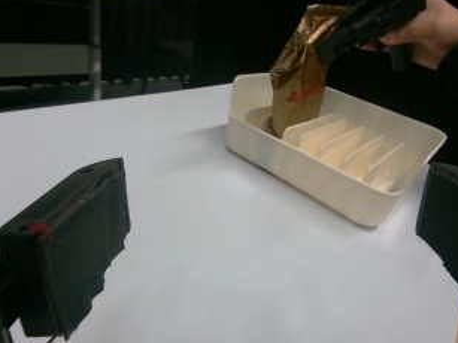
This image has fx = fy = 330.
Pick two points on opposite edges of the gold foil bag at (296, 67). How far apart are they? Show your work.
Actual size ≈ 6.6 cm
Edge pixels: (274, 61), (326, 75)
Apparent size = √((326 - 274)² + (75 - 61)²) = 54 px
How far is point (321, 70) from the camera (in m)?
0.377
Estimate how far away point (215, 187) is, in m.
0.345
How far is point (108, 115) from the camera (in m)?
0.446
